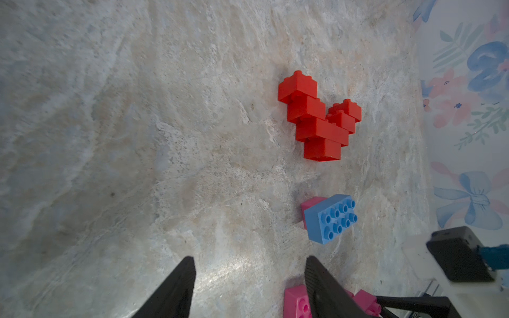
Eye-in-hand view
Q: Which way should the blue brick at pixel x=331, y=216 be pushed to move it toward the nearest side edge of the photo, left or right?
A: right
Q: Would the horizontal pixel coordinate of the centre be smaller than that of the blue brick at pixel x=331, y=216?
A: yes
